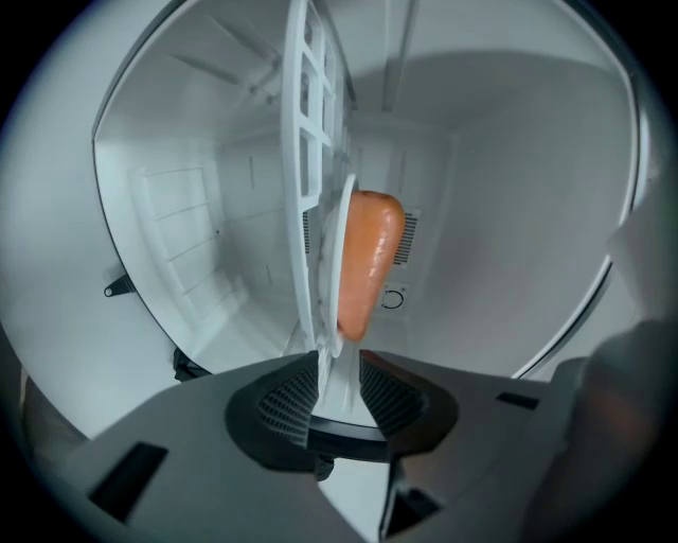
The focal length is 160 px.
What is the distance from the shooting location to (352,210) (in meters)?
0.090

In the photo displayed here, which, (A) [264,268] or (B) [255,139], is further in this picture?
(A) [264,268]

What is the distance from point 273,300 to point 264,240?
0.460 ft

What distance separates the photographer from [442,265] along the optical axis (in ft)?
0.703

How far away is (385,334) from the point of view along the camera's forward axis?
0.287 m

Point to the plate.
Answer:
[336, 256]

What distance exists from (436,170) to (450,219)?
0.073 metres

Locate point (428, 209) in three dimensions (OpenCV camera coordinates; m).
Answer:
(0.133, -0.093, 0.213)

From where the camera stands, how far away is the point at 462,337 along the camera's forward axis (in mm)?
137

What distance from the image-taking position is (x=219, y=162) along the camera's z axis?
0.210m

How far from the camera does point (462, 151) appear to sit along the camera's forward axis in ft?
0.488

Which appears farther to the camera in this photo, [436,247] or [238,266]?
[238,266]

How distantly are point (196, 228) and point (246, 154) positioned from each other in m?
0.148

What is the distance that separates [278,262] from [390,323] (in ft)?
0.840

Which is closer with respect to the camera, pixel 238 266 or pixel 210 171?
pixel 210 171

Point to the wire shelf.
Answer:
(307, 150)

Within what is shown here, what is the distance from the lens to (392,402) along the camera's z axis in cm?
6.5

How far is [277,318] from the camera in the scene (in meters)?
0.308

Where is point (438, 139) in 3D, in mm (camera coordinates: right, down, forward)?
(135, -182, 162)
